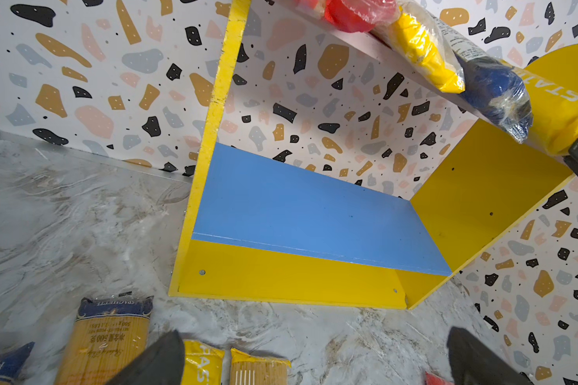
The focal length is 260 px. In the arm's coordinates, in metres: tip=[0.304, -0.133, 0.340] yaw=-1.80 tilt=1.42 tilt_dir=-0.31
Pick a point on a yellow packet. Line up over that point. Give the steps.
Yellow packet: at (569, 116)
Spot straight below the gripper: below the image
Offset right in the image ≈ 0.200 m
Offset up in the image ≈ 0.182 m
Image right, in the arm's axes = (cos(yaw), sin(yaw)) = (cos(-1.80), sin(-1.80)) = (-0.227, -0.974)
Image up, in the arm's axes = (-sin(yaw), cos(yaw)) = (0.974, -0.227)
Move = offset right · image right + offset up · image up = 0.200 · (-0.227, -0.974) + 0.182 · (0.974, -0.227) = (0.132, -0.236) m
Goal = tip + move = (0.304, -0.133) + (0.132, -0.236) = (0.436, -0.369) m
Distance to move = √(0.132² + (-0.236)²) = 0.270 m
Lined up before moving (within 0.02 m)? 0.270 ≥ 0.02, so no
